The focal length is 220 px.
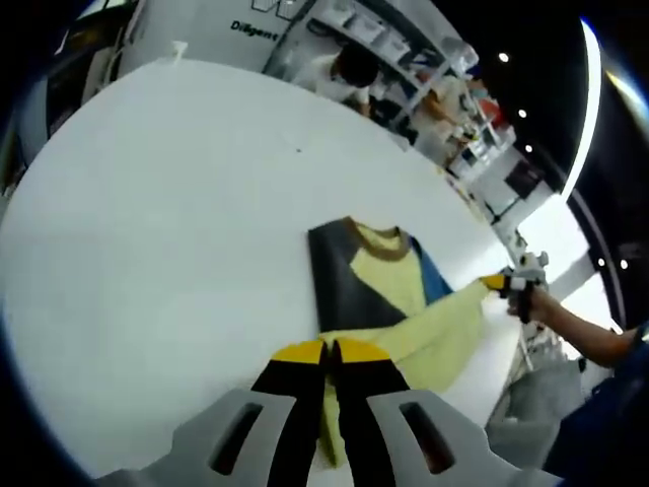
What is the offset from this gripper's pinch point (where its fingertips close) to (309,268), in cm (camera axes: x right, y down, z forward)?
(-1.6, -2.9, 7.0)

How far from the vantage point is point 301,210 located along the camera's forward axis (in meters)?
0.223

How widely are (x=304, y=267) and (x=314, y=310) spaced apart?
40 mm

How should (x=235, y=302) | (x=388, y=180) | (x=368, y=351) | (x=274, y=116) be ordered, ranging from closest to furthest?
(x=368, y=351), (x=235, y=302), (x=274, y=116), (x=388, y=180)

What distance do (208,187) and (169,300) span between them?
0.347 feet

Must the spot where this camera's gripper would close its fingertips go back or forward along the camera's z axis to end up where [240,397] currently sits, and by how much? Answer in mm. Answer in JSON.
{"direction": "back", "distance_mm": 68}

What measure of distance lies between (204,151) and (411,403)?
251mm

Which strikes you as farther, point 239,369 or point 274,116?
point 274,116

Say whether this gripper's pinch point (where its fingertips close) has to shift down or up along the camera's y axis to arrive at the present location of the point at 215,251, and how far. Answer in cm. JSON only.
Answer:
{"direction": "up", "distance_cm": 4.6}

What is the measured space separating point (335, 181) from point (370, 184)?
0.092 metres

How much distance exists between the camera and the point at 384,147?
54.6 cm

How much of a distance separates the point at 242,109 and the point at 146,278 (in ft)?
0.882

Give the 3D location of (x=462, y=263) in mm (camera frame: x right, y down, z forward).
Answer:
(349, 48, 489)

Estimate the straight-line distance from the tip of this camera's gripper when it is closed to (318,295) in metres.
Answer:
0.062

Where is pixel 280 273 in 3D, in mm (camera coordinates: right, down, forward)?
(-41, 23, 173)

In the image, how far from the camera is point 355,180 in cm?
33.0

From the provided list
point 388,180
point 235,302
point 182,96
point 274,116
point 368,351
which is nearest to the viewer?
point 368,351

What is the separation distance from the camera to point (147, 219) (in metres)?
0.120

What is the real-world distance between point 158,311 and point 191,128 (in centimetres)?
19.9

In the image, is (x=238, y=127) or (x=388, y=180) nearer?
(x=238, y=127)

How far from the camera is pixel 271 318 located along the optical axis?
150mm

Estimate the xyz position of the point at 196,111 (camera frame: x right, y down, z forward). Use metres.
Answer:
(-0.171, -0.171, 0.198)

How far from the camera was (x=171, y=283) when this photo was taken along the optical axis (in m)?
0.116

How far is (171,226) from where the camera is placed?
132 mm

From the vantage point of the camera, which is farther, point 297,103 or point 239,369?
point 297,103

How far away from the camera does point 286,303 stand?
16.3cm

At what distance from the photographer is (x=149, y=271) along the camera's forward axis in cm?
10.8
